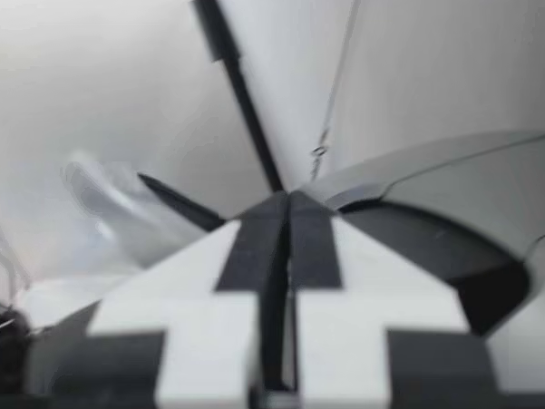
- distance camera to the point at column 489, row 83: 40.8 cm.
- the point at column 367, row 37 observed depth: 49.8 cm.
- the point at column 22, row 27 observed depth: 70.4 cm.
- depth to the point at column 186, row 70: 74.2 cm.
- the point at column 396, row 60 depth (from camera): 47.9 cm.
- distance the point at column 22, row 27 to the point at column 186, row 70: 20.2 cm.
